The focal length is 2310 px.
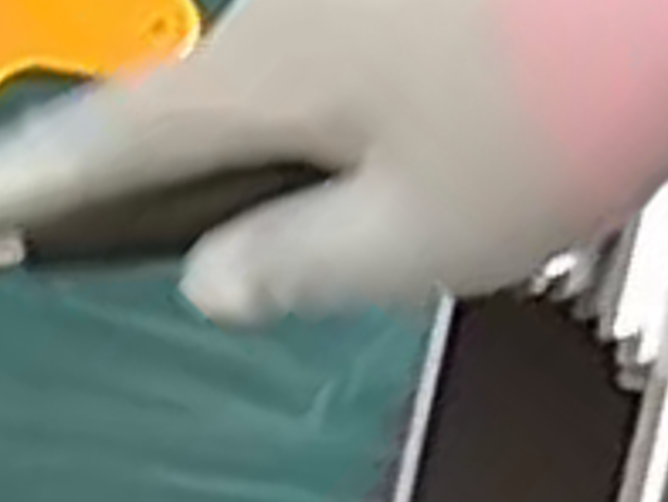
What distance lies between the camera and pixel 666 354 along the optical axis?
0.807 meters

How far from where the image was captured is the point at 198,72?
0.438 m

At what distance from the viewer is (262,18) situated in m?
0.438

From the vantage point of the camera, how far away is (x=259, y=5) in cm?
44.0

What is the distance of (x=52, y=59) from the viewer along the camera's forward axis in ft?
2.162

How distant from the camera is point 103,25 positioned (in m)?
0.665

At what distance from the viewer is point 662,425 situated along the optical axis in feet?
2.672

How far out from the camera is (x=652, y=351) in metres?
0.807

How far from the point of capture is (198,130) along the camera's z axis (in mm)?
437
